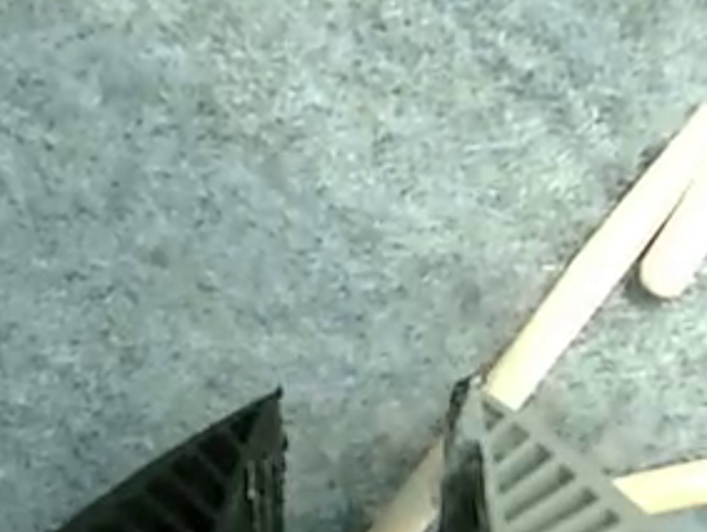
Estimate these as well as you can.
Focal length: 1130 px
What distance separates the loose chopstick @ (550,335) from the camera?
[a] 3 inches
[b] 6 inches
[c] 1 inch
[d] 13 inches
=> [b]
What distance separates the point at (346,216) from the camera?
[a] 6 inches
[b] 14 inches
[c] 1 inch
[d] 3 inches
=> [a]
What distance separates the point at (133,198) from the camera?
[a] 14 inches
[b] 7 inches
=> [b]
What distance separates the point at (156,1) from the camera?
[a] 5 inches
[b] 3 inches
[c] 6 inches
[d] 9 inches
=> [c]
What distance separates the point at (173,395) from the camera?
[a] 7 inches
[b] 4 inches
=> [a]
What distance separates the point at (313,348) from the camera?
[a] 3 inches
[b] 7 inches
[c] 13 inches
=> [b]
